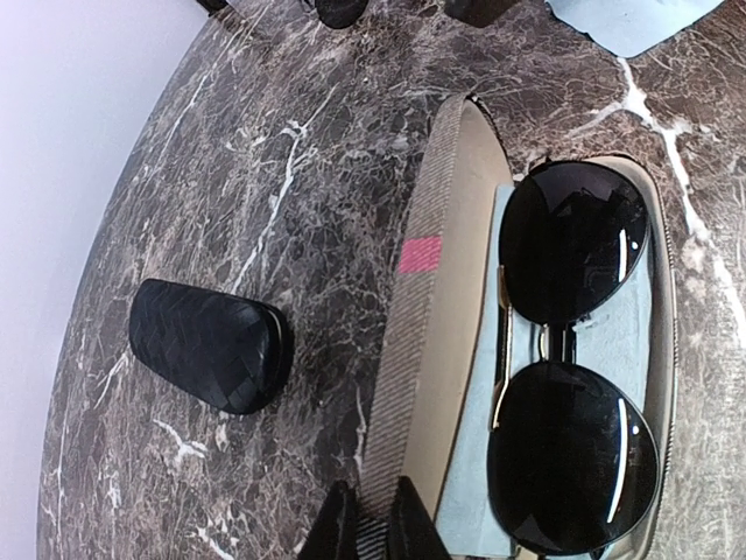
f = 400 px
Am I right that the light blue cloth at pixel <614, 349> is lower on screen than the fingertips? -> no
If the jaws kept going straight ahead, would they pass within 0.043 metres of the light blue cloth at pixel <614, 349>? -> no
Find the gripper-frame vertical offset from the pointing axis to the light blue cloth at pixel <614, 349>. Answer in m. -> 0.021 metres up
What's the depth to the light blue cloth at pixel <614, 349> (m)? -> 0.112 metres
